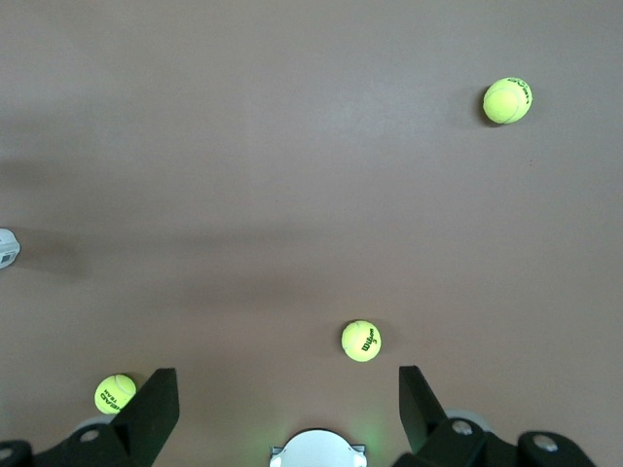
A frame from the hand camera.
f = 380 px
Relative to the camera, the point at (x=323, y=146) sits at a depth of 62.8cm.
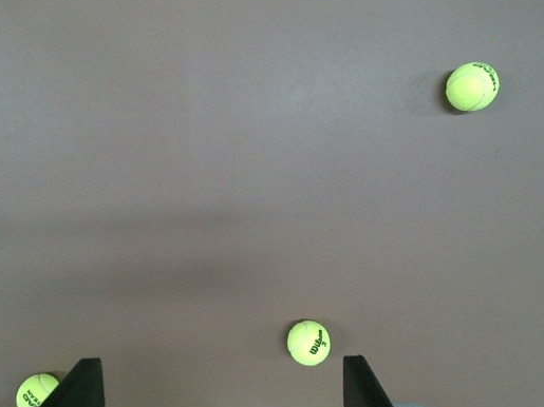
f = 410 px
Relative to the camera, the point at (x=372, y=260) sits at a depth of 66.9cm.
